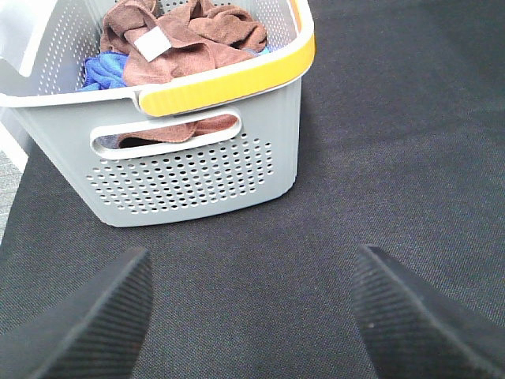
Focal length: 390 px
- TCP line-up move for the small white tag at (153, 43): 11 centimeters to the left, then 5 centimeters up
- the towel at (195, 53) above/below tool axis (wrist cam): 4 centimeters up
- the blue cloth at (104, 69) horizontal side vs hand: left
